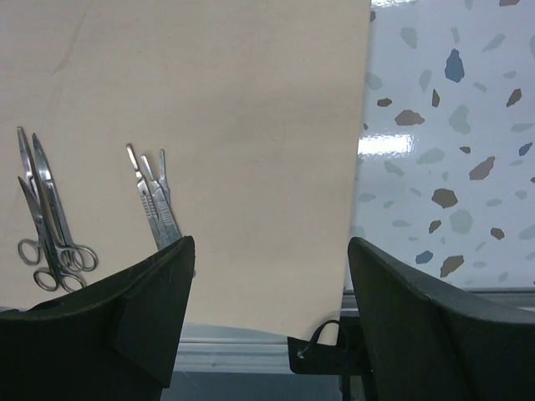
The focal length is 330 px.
What is the lateral distance, with direction, from the gripper tips to the scissors at 77,258? (Unit: cm) Roughly is fine.
left by 19

4 cm forward along the gripper axis — would that still leave it short of the scissors at 77,258?
yes

